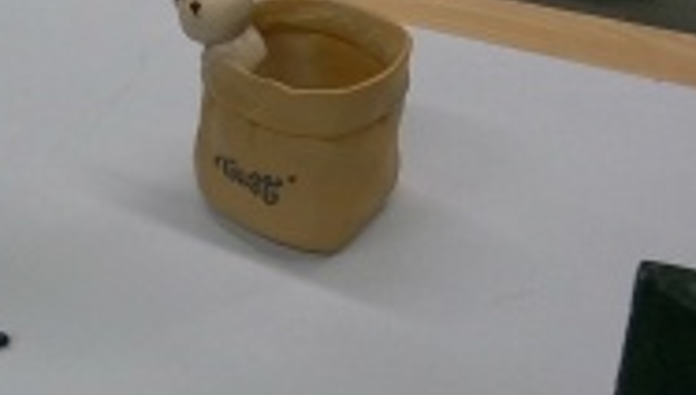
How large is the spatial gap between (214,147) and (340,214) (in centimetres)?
5.6

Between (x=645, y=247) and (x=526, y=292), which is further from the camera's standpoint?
(x=645, y=247)

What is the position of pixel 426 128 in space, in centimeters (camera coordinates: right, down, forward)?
(3.5, -3.2, 40.0)

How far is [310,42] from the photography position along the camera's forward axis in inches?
13.32

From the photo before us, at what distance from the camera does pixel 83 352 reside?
280 millimetres

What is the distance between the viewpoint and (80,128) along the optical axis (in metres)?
0.389

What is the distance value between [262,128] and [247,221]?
46mm

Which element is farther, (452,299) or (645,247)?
(645,247)

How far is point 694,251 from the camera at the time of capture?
33.9cm

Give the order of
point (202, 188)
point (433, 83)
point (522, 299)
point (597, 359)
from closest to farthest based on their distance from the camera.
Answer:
point (597, 359) < point (522, 299) < point (202, 188) < point (433, 83)

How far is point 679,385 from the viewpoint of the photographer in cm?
9.3

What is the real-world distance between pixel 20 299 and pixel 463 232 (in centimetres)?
18.0

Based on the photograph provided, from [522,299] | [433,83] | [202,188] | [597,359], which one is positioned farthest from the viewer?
[433,83]

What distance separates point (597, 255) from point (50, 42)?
314 millimetres

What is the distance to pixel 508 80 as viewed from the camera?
0.435 meters

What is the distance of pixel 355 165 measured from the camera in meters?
0.306

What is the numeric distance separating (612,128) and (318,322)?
7.27 inches

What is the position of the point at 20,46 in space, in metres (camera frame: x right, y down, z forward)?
(-0.190, -0.088, 0.451)

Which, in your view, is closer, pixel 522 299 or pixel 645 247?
pixel 522 299

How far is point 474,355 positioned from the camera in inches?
11.49

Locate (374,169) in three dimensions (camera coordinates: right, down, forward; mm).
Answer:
(9, -10, 317)

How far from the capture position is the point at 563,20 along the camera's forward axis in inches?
20.78

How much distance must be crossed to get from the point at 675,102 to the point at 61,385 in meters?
0.316
